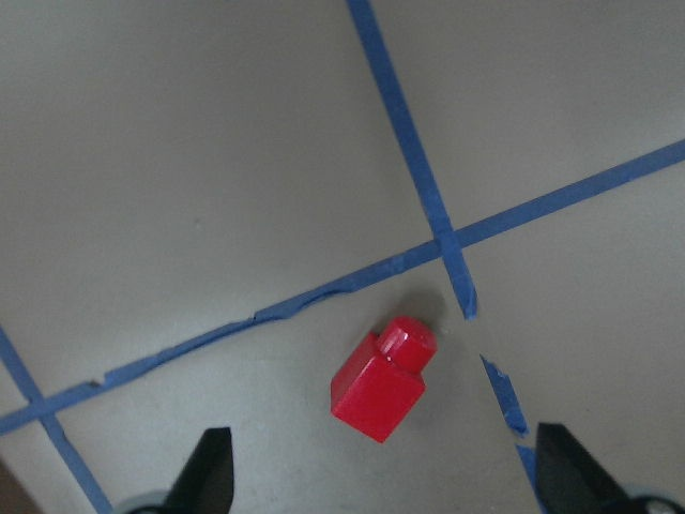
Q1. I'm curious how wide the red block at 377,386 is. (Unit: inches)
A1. 1.6 in

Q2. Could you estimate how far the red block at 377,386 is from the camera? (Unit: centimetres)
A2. 23.5 cm

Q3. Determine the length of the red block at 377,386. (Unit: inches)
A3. 2.4 in

